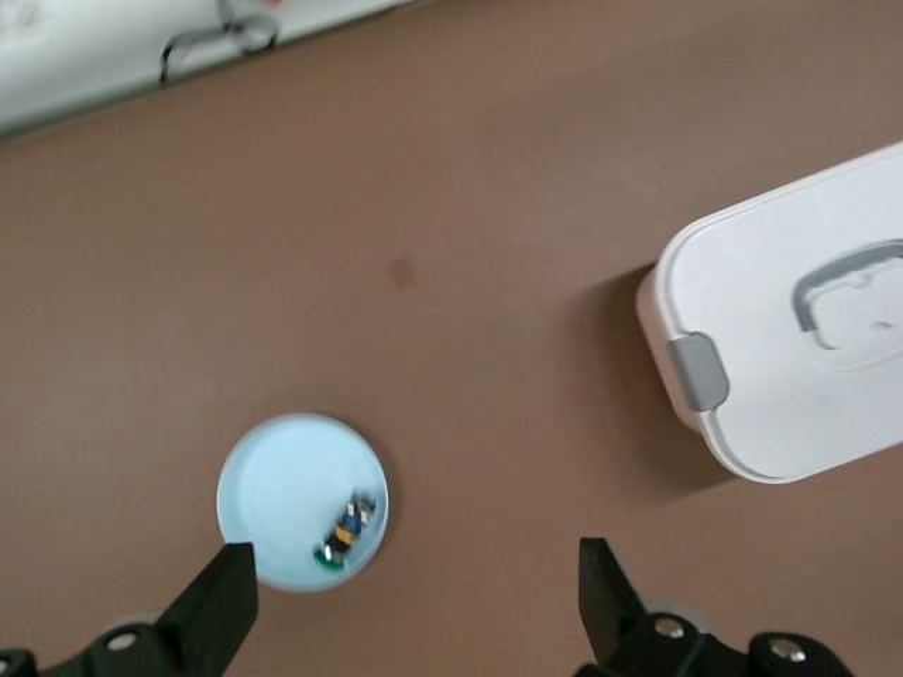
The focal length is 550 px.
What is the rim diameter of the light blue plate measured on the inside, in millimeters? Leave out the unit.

175

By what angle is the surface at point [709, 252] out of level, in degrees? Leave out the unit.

0

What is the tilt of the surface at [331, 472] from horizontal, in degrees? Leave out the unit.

1

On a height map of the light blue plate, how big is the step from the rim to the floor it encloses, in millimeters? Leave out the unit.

18

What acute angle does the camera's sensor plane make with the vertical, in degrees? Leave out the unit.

89

